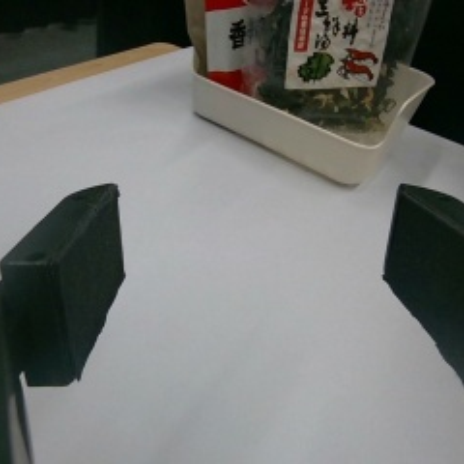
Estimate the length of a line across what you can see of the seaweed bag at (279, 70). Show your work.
Actual span ≈ 18.6 cm
Opposite edges: (207, 70), (395, 70)
Apparent span = 395 − 207 = 188 px
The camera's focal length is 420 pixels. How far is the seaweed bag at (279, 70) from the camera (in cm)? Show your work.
Distance = focal length × actual span ÷ apparent span = 420 × 18.6 ÷ 188 = 41.6 cm
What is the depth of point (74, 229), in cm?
8.2
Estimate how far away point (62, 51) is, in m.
2.234
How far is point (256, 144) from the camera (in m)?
0.455
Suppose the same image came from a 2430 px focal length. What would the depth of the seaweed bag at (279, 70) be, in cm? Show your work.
Distance = focal length × actual span ÷ apparent span = 2430 × 18.6 ÷ 188 = 240.4 cm
